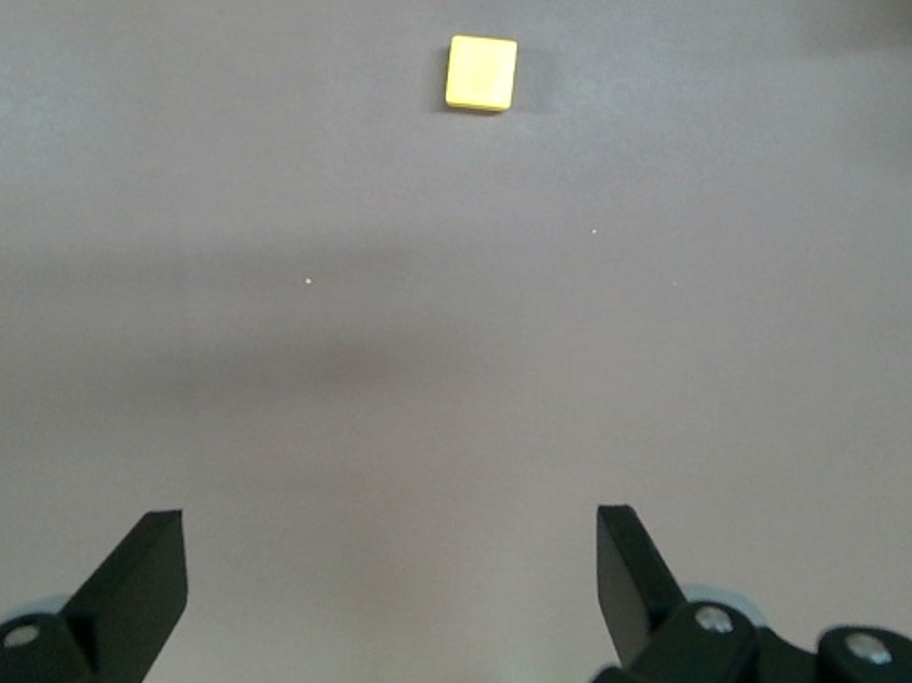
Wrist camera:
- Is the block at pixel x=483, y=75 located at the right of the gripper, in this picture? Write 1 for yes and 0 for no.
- 1
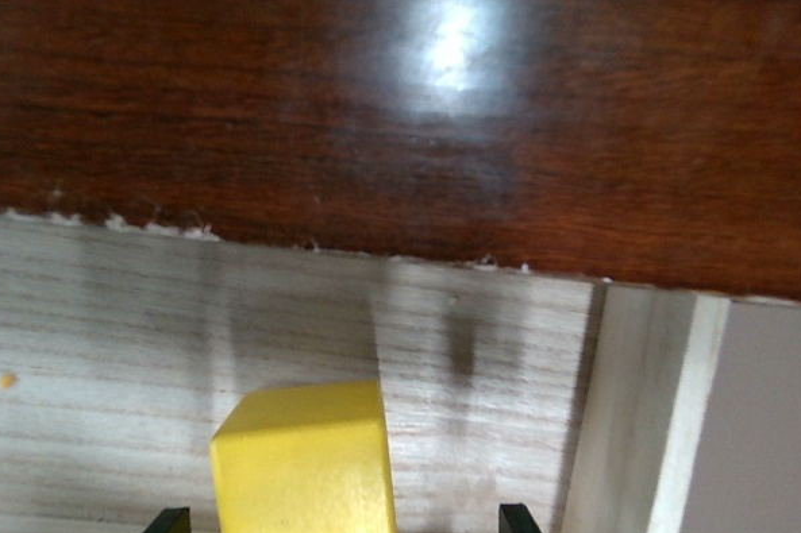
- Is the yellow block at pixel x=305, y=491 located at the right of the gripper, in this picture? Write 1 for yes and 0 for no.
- 0
